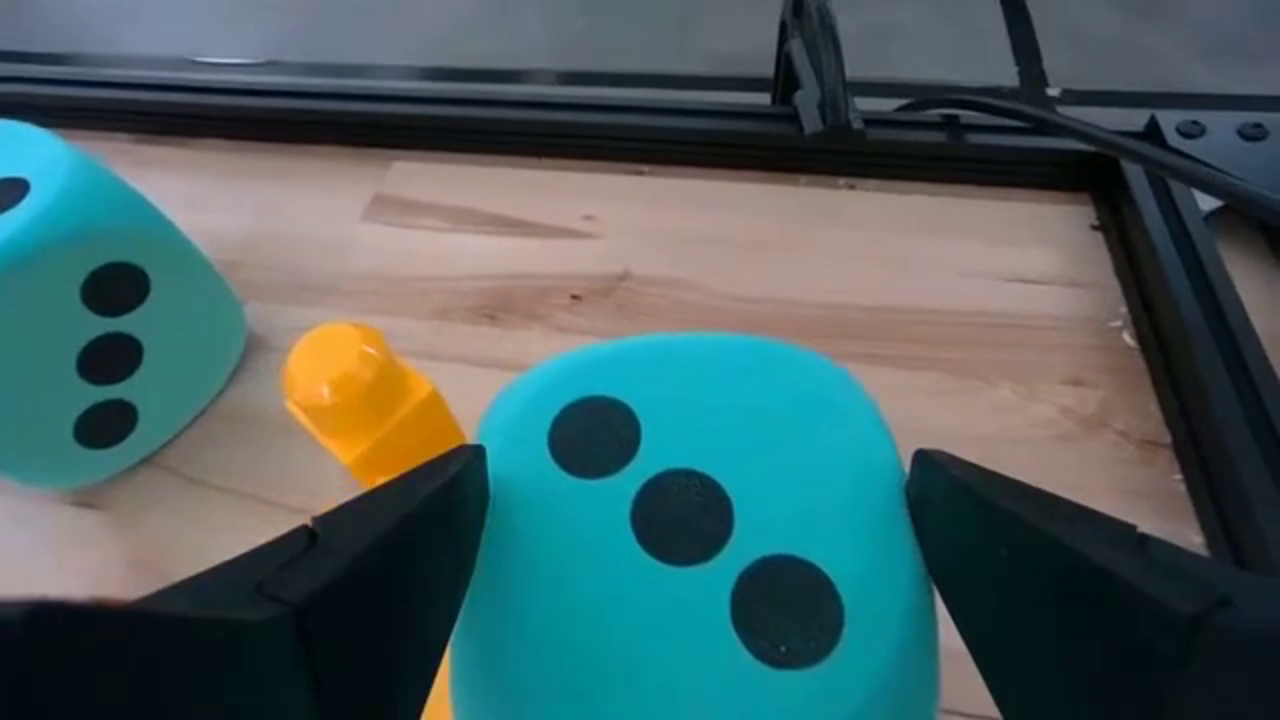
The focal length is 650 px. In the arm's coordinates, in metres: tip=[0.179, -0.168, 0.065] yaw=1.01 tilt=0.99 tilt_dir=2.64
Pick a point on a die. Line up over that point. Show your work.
Die: pixel (123, 313)
Going straight down, the gripper lands at: (702, 473)
Error right in the picture ~ -0.163 m
Error up in the picture ~ 0.070 m
Picture right, in the arm's axes = (cos(yaw), sin(yaw)) = (cos(1.01), sin(1.01)) = (0.532, 0.847)
Picture up, in the arm's axes = (-sin(yaw), cos(yaw)) = (-0.847, 0.532)
Move = error right * picture right + error up * picture up = -0.163 * (0.532, 0.847) + 0.070 * (-0.847, 0.532) = (-0.146, -0.101) m
New position = tip + move = (0.179, -0.168) + (-0.146, -0.101) = (0.033, -0.269) m
Length of the move = sqrt((-0.146)**2 + (-0.101)**2) = 0.178 m
Lined up to begin with (within 0.02 m)? 0.178 >= 0.02, so no
